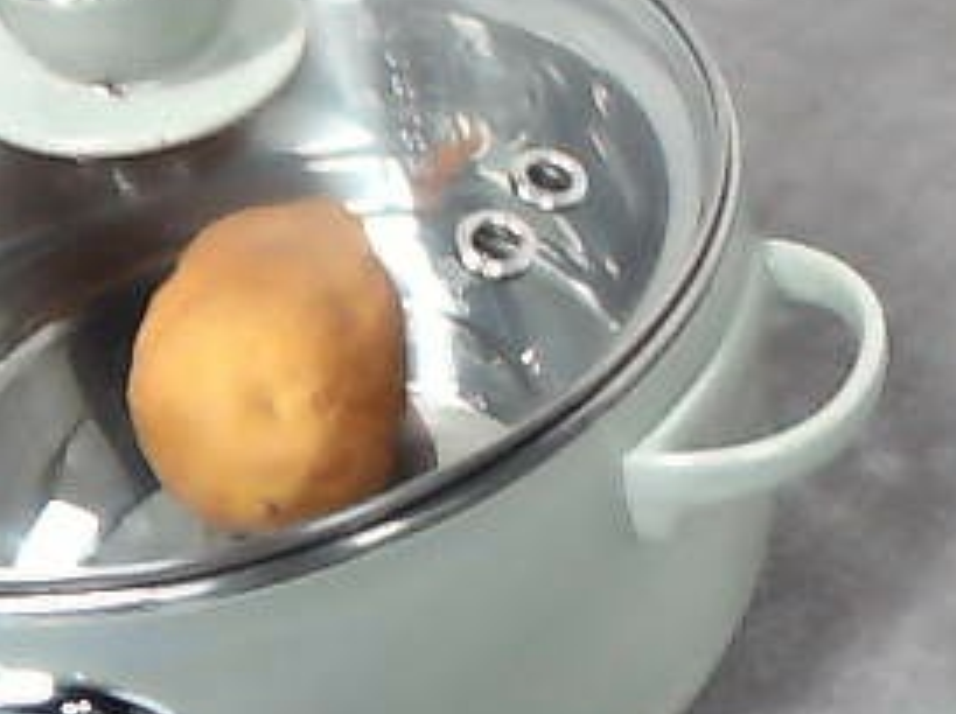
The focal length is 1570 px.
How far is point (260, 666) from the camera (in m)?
0.278
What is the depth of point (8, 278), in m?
0.414
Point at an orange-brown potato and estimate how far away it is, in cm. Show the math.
Location: (271, 344)
Endpoints: (134, 364), (404, 364)
Apparent span = 404 - 134 = 270 px
Physical span ≈ 6.2 cm
Depth = focal length · physical span / apparent span = 1570 · 6.2 / 270 = 36.1 cm
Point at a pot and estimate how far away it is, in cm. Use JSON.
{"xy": [36, 687], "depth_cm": 27.4}
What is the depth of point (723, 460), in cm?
29.6
